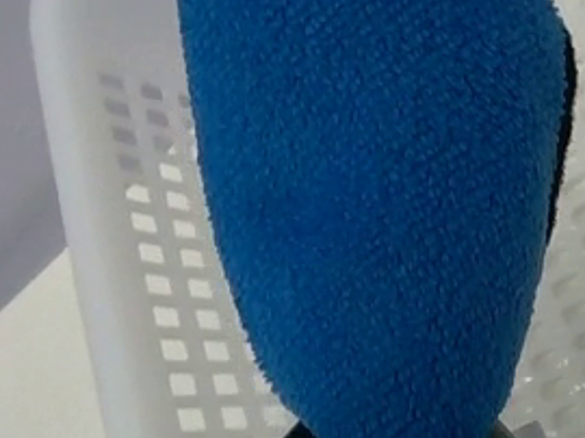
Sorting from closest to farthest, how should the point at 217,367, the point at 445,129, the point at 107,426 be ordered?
the point at 445,129
the point at 107,426
the point at 217,367

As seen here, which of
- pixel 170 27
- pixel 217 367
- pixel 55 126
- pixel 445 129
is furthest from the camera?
pixel 170 27

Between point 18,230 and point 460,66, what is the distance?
0.328 metres

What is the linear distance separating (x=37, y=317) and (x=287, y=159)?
0.337 metres

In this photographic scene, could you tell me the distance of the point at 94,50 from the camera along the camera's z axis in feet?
0.926

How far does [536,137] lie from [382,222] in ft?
0.081

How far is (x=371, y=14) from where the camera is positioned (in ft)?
0.375

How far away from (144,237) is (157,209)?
0.51 inches

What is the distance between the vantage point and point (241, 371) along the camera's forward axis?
0.248 m

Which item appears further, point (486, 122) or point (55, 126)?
point (55, 126)

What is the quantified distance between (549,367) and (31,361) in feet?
0.855

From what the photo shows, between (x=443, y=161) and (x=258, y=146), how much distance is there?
0.98 inches

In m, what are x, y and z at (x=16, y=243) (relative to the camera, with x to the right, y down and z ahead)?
(-0.126, 0.013, 0.413)

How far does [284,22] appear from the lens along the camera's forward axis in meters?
0.116

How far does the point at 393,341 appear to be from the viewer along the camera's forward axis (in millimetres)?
116

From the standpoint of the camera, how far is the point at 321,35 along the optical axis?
11.5 cm

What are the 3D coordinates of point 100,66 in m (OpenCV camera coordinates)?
(-0.058, -0.046, 0.282)

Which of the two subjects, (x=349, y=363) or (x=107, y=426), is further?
(x=107, y=426)

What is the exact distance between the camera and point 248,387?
0.247m

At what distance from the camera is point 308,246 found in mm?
118

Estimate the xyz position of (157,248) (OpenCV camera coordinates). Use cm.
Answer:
(-4.0, 0.9, 26.3)

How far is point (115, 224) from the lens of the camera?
0.827 feet

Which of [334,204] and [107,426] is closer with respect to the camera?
[334,204]
